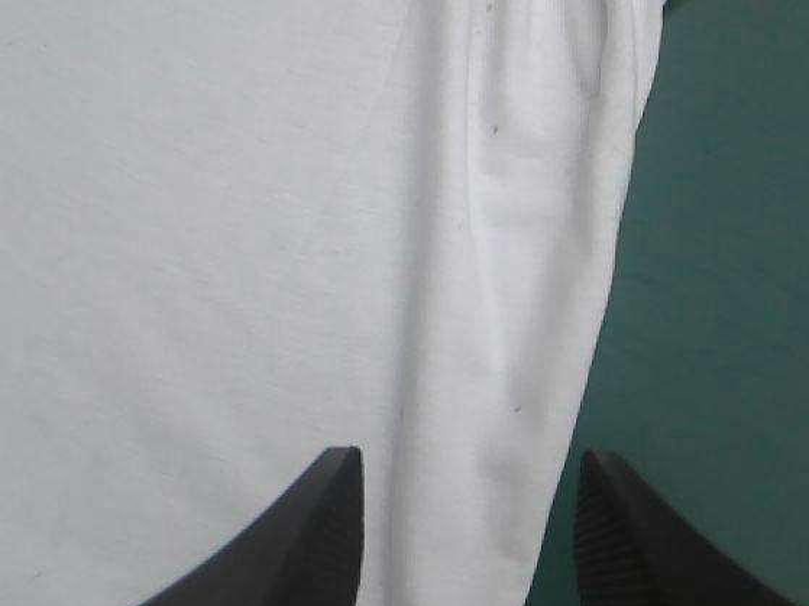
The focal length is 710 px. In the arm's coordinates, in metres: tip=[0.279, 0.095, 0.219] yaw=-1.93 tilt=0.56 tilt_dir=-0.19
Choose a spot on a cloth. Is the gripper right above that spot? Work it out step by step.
Cloth: pixel (304, 226)
Going straight down, the gripper lands at: (501, 475)
Gap right in the picture ≈ -0.076 m
Gap up in the picture ≈ 0.092 m
Picture right, in the arm's axes = (cos(yaw), sin(yaw)) = (cos(-1.93), sin(-1.93)) = (-0.352, -0.936)
Picture up, in the arm's axes = (-sin(yaw), cos(yaw)) = (0.936, -0.352)
Move = gap right × picture right + gap up × picture up = -0.076 × (-0.352, -0.936) + 0.092 × (0.936, -0.352) = (0.113, 0.039) m
New position = tip + move = (0.279, 0.095) + (0.113, 0.039) = (0.392, 0.134) m
Distance to move = √(0.113² + 0.039²) = 0.120 m
Lined up (within 0.02 m)? 0.120 ≥ 0.02, so no
